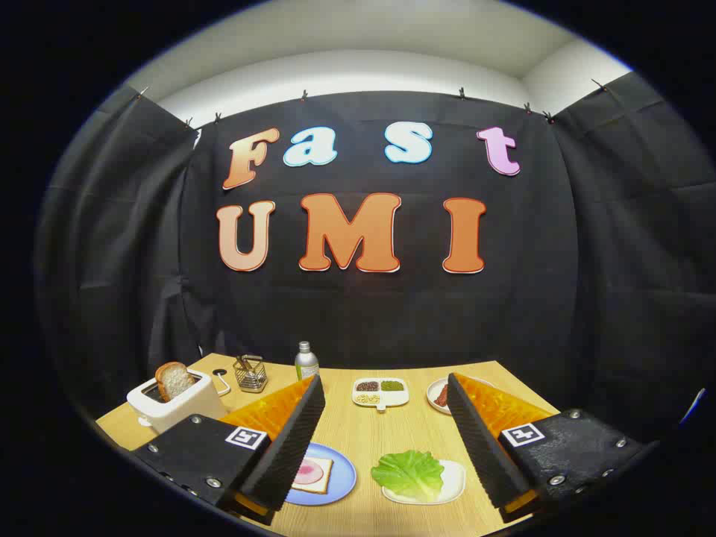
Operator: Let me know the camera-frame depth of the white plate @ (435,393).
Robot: roughly 23 inches
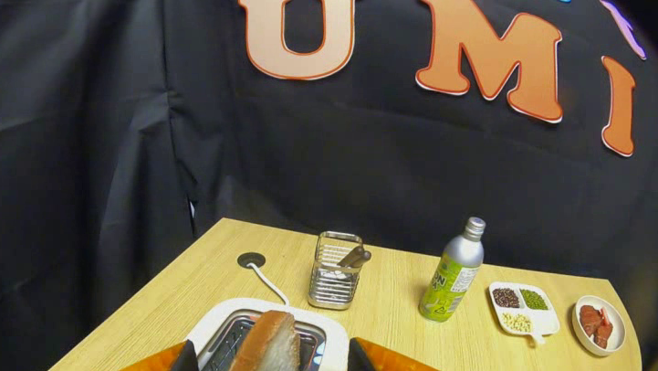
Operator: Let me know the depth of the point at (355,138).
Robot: roughly 28 inches
